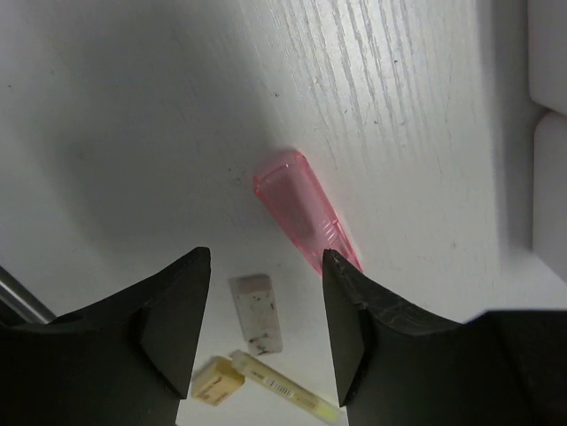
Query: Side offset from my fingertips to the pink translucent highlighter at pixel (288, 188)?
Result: Approximately 0.4 inches to the right.
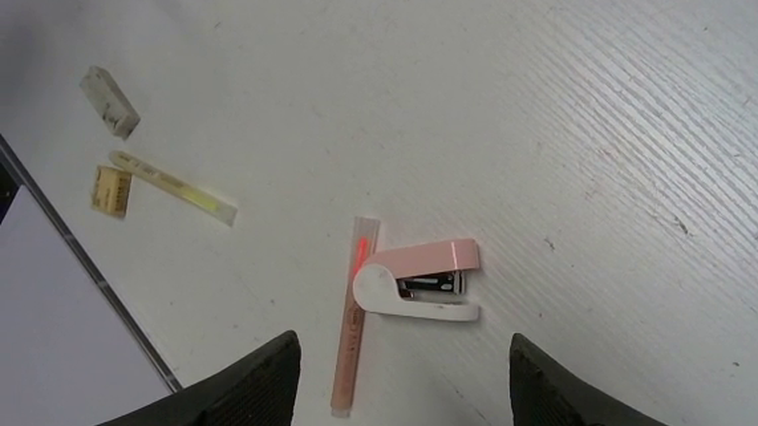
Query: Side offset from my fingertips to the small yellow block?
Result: Approximately 8.7 inches to the left.
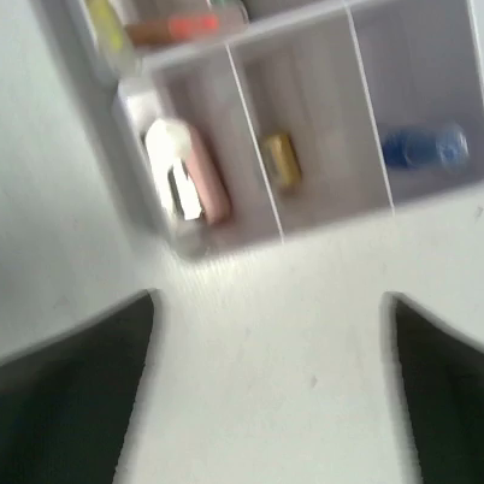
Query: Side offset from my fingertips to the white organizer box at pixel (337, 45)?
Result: Approximately 1.0 inches to the right.
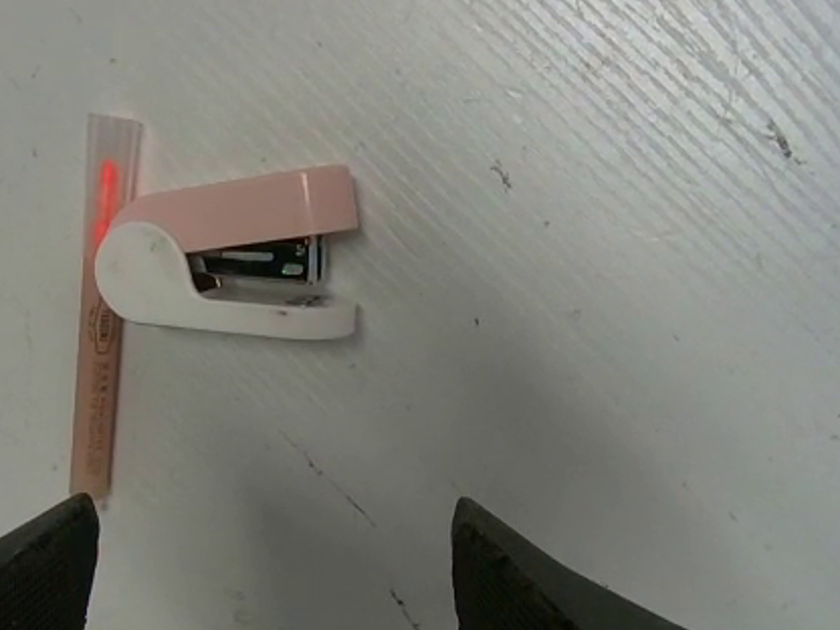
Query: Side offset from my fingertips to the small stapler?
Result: Approximately 0.5 inches to the left.
